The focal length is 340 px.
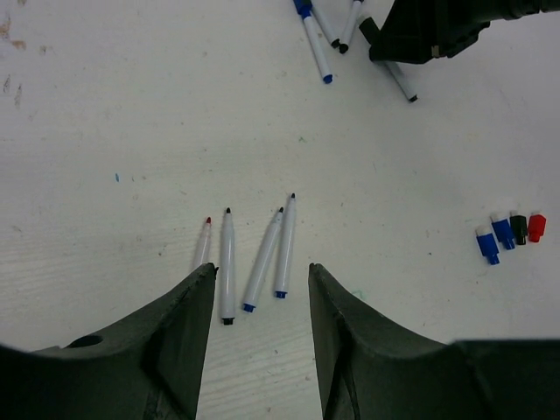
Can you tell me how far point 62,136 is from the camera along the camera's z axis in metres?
0.24

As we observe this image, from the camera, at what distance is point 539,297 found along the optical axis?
384 mm

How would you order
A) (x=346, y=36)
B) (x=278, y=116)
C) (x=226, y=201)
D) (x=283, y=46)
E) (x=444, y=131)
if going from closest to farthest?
1. (x=226, y=201)
2. (x=278, y=116)
3. (x=283, y=46)
4. (x=346, y=36)
5. (x=444, y=131)

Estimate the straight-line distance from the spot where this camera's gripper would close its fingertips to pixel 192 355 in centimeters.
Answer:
5.2

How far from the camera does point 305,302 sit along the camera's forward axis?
0.28m

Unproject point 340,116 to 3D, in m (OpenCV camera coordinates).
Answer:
(0.055, -0.095, 0.336)

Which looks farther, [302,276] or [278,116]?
[278,116]

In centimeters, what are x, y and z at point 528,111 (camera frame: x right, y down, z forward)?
(33.3, -13.9, 46.3)

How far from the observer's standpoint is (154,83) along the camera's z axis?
27.4 cm

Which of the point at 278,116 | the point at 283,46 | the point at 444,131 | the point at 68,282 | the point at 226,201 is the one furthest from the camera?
the point at 444,131

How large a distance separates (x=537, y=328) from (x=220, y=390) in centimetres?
35.0

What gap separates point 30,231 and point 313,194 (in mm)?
211

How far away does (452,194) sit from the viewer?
37.0 centimetres

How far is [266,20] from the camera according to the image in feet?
1.08

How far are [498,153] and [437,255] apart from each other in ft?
0.58

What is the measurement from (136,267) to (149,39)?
18.7cm

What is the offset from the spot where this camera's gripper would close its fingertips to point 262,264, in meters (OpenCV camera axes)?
(-0.010, 0.016, 0.120)

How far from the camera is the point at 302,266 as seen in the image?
11.21 inches

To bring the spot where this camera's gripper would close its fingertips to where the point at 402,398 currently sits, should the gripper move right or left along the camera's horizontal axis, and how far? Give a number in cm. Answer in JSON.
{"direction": "right", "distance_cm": 2.6}

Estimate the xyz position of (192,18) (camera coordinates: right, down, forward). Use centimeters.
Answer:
(-8.3, -17.2, 30.0)

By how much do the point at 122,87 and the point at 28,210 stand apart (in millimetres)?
112

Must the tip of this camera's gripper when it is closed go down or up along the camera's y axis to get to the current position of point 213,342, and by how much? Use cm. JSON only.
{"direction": "down", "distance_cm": 6.9}

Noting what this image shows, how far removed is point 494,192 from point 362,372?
1.344ft

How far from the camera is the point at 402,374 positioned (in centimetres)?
4.5

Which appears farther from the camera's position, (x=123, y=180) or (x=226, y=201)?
(x=226, y=201)

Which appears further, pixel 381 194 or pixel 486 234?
pixel 486 234

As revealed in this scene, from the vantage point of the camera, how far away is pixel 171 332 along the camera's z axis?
0.273 ft
